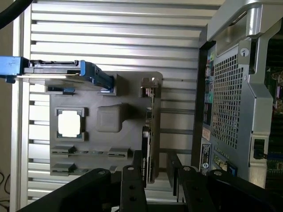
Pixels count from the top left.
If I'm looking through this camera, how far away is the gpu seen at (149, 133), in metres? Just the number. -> 0.261
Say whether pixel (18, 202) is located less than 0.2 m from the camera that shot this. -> no
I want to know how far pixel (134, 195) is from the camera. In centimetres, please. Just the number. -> 8.0
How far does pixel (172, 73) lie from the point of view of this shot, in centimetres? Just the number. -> 33.6
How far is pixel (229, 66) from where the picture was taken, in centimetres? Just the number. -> 22.4
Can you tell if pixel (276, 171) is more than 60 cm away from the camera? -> no
